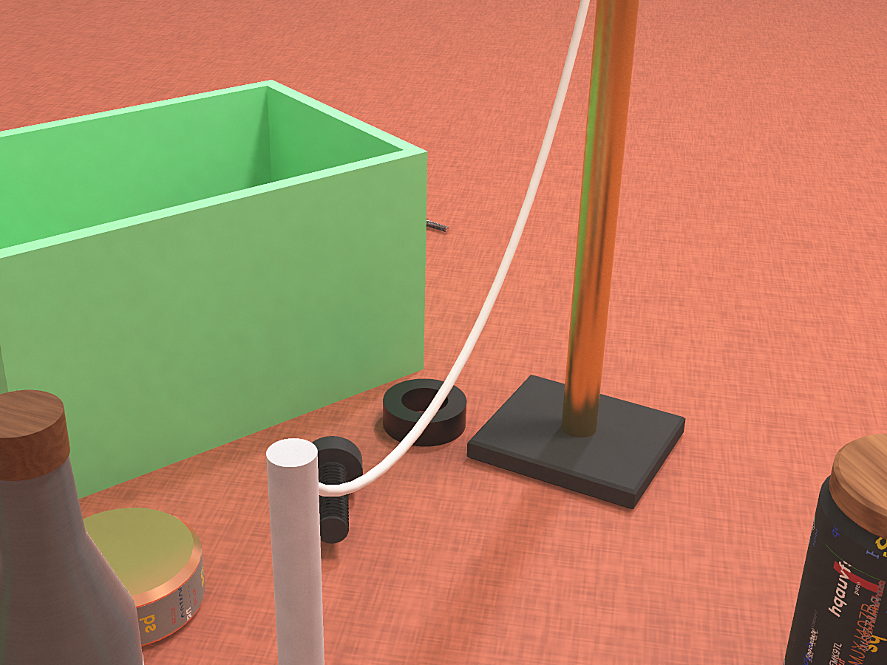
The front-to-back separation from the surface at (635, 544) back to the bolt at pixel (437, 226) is 396 mm.
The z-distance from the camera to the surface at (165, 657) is 624 mm.
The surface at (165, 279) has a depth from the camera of 719 mm.
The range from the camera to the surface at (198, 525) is 721 mm.
